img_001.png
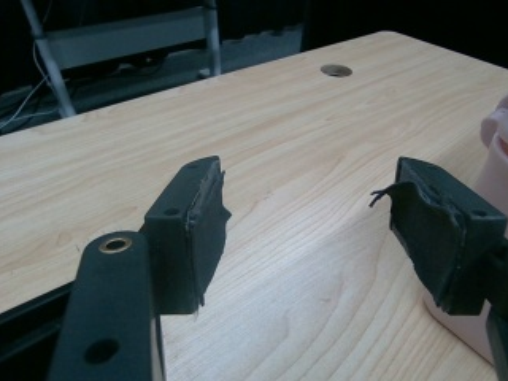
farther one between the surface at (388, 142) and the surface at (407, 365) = surface at (388, 142)
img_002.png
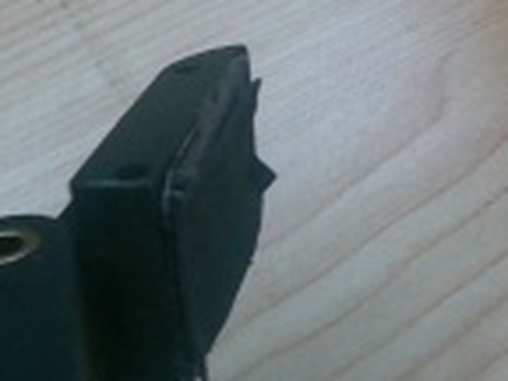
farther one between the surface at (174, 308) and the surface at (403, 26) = surface at (403, 26)
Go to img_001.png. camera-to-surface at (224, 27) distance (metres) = 2.230
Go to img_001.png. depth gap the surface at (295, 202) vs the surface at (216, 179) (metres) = 0.203
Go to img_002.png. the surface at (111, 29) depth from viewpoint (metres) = 0.187
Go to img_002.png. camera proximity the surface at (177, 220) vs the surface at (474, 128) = surface at (177, 220)
